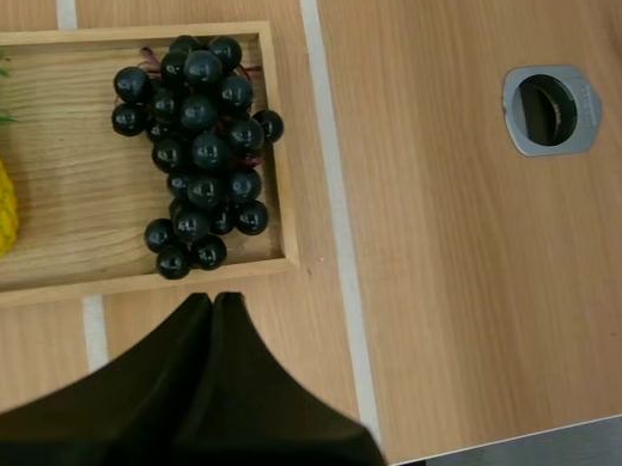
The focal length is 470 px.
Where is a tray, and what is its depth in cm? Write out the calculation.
Pixel: (89, 184)
Opposite edges: (62, 31), (94, 293)
Apparent span = √((94 - 62)² + (293 - 31)²) = 264 px
Physical span ≈ 15.9 cm
Distance from the camera = focal length · physical span / apparent span = 470 · 15.9 / 264 = 28.3 cm
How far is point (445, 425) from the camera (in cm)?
31.2
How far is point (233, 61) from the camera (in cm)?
27.2
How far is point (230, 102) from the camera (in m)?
0.253
